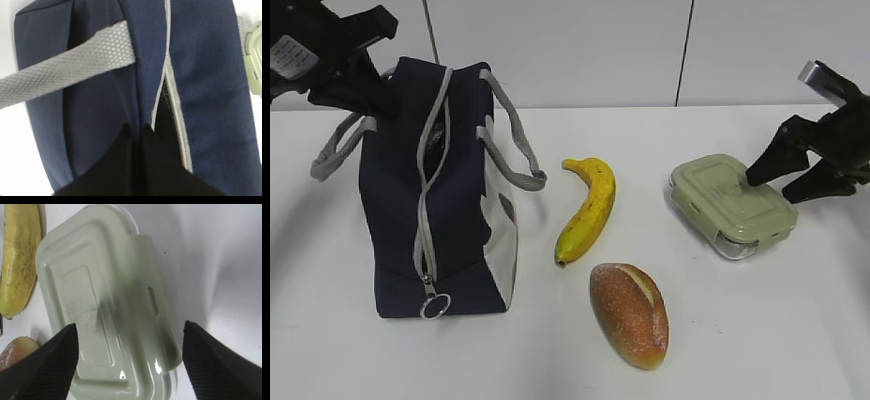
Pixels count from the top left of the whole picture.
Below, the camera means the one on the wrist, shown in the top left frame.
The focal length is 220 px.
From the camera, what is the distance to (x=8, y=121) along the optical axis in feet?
0.891

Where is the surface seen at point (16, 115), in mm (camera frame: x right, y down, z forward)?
(-143, 22, 275)

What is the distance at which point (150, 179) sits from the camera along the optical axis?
2.72 inches

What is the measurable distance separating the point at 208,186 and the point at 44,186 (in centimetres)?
28.2

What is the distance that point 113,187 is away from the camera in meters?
0.062

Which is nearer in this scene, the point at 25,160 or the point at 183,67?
the point at 183,67

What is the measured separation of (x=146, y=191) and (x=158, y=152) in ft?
0.053

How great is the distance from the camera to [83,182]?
65mm

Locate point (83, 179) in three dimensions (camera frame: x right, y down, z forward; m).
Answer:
(-0.014, 0.025, 0.067)

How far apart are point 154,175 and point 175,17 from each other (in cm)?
8.5

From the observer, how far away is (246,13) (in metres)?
0.416

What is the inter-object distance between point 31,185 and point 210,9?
0.952ft

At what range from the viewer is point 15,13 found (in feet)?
0.876

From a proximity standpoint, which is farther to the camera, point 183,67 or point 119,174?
point 183,67

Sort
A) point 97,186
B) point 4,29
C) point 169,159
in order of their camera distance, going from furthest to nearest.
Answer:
point 4,29
point 169,159
point 97,186

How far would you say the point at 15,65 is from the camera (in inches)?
10.68

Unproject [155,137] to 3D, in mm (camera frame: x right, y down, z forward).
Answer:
(11, 18, 101)

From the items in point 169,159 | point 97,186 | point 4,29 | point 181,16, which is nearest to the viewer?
point 97,186

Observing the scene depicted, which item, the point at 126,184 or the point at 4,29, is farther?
the point at 4,29

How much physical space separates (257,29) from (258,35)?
12mm

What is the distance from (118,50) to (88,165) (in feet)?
0.304

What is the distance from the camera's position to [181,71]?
0.125 metres

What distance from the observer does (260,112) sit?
451 mm
